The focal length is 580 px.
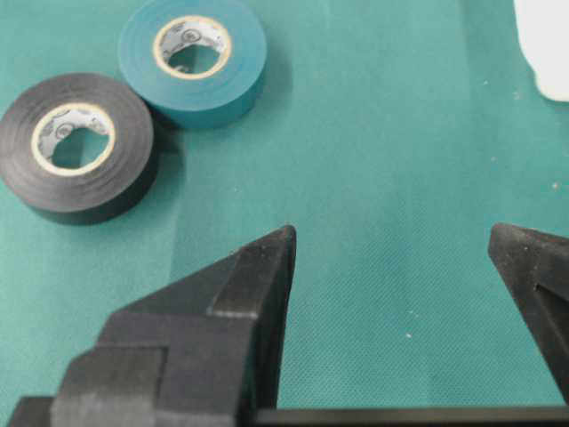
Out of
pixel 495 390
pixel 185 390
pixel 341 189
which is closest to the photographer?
pixel 185 390

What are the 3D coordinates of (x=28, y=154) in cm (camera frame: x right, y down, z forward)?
(-11.1, -3.0, 25.3)

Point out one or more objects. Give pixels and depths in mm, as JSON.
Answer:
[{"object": "case", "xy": [544, 44], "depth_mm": 250}, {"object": "black tape", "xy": [75, 146], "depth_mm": 274}]

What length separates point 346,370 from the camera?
241mm

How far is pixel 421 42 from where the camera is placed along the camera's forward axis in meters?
0.30

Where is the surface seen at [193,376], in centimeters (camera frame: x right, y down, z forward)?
(-1.2, 2.1, 7.8)

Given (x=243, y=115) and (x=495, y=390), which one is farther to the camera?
(x=243, y=115)

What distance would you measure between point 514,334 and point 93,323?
18.0 centimetres

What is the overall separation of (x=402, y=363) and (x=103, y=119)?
0.558ft

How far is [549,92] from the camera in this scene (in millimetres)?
283

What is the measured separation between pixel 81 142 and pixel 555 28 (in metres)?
0.22

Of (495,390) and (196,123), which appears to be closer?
(495,390)

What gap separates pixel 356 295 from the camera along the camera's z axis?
253mm

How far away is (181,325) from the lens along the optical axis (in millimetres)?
87

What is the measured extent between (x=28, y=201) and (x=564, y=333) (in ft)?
0.69

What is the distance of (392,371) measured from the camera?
0.793ft

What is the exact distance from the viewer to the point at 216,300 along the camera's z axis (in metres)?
0.10

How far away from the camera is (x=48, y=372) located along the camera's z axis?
0.24 metres
